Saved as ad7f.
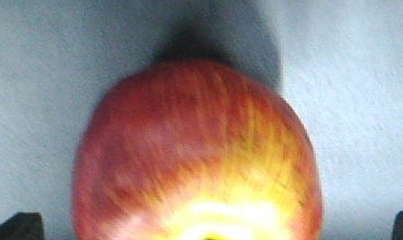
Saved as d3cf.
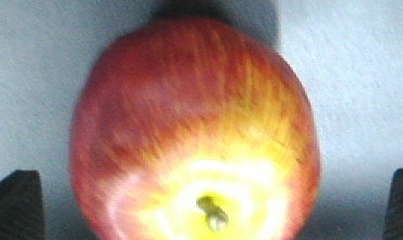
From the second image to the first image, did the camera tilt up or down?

Up

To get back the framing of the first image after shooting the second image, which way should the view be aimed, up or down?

Up

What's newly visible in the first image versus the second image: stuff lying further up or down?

Up

